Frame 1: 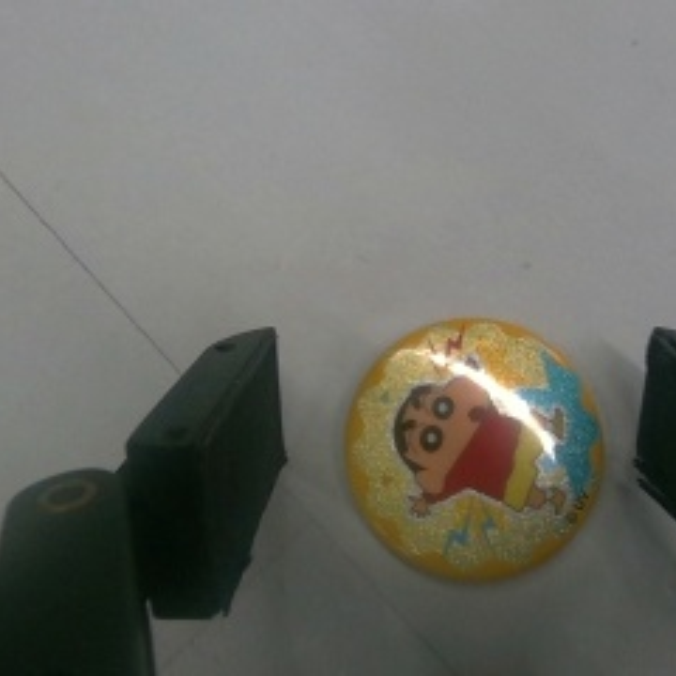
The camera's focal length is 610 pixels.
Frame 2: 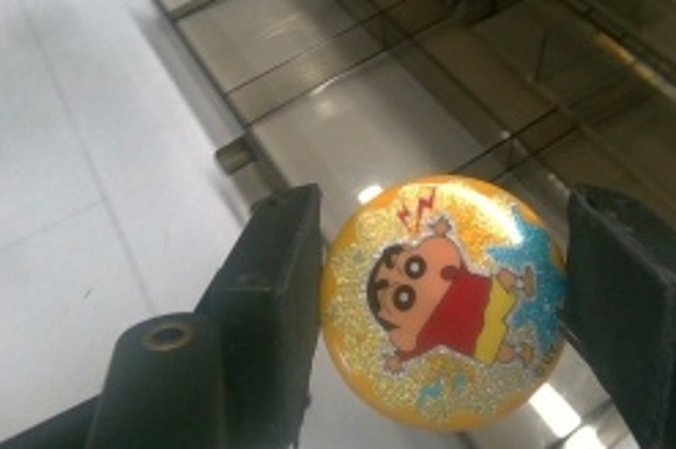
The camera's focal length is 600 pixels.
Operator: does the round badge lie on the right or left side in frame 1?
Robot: right
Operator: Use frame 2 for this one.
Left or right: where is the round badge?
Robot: right
